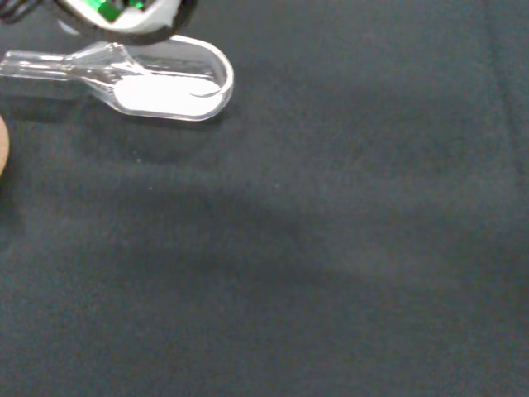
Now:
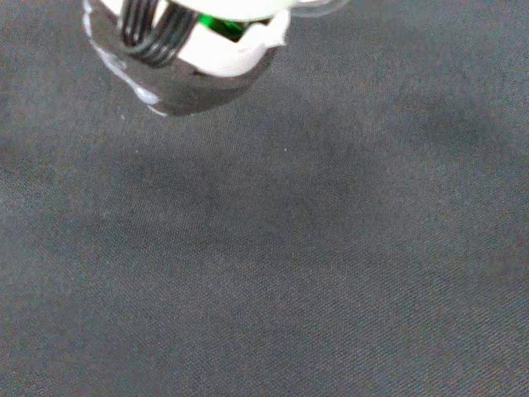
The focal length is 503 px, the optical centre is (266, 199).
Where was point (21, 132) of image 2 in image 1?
[53, 173]
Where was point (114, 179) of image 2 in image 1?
[132, 211]
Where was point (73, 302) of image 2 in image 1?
[98, 316]
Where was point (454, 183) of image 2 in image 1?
[424, 210]
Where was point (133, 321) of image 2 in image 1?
[149, 332]
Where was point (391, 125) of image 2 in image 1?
[370, 160]
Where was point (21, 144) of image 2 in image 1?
[53, 183]
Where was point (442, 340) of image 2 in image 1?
[412, 345]
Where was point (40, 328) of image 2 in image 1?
[70, 339]
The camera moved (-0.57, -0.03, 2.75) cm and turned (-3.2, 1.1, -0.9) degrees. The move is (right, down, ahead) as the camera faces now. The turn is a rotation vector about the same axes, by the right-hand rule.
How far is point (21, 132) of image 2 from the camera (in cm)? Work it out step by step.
Same point in image 1: (53, 173)
Lens distortion: small
With the camera's turn undone = (53, 173) rotated by (3.2, -1.1, 0.9) degrees = (41, 141)
Disparity in x = 41 − 21 = 20 px
Pixels from centre = 41 − 266 = -225 px
Depth = (focal length × move right − pixels from centre × move ahead) ÷ disparity = (503 × (-0.57) − (-225) × 2.75) ÷ 20 = (-286.71 − (-618.75)) ÷ 20 = 332.04 ÷ 20 = 16.6 cm
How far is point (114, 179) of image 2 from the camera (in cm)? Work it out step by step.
Same point in image 1: (132, 211)
Lens distortion: small
With the camera's turn undone = (132, 211) rotated by (3.2, -1.1, 0.9) degrees = (122, 181)
Disparity in x = 122 − 114 = 8 px, too small to triangulate
Depth ≈ 16.8 cm
